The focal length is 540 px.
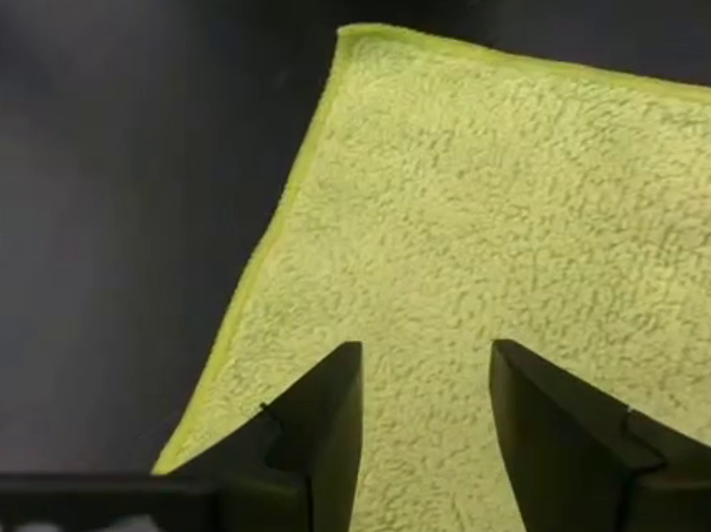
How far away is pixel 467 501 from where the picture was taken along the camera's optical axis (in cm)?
12.7

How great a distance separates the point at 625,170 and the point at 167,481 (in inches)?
5.07

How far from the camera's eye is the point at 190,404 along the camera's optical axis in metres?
0.157

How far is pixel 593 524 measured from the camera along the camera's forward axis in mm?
64

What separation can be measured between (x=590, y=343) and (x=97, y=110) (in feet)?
0.585

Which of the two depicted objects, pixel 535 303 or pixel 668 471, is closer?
pixel 668 471

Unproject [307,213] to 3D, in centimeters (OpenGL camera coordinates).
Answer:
(-1.4, 1.5, -15.8)

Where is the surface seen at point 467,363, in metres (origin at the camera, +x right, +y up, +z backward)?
(0.028, -0.024, -0.134)

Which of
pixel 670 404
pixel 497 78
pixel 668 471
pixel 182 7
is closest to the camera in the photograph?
pixel 668 471

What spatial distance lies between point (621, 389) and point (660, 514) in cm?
7.6

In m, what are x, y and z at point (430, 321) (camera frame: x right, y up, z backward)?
(0.020, -0.014, -0.140)

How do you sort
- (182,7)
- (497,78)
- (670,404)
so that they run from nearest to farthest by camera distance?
(670,404)
(497,78)
(182,7)

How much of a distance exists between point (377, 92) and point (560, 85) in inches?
1.99

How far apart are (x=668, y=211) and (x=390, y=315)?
7.2 cm

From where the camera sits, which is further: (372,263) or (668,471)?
(372,263)

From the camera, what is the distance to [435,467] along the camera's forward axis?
0.131 m

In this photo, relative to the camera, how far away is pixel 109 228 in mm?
180

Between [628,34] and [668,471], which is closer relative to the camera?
[668,471]

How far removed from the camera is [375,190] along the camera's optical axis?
152 mm

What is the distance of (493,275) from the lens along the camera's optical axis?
0.137 m

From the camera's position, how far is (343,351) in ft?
0.324

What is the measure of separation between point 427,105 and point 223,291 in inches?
3.15

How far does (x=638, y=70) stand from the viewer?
0.136 metres
